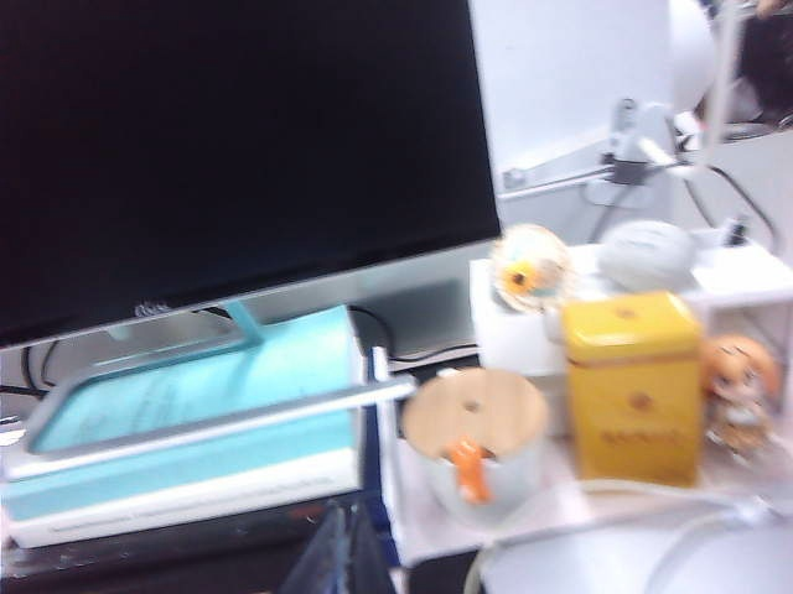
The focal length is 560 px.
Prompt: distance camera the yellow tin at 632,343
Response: The camera is separated from the yellow tin at 632,343 by 0.366 m.

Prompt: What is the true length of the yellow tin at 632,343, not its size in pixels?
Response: Taking its longest dimension, the yellow tin at 632,343 measures about 0.135 m.

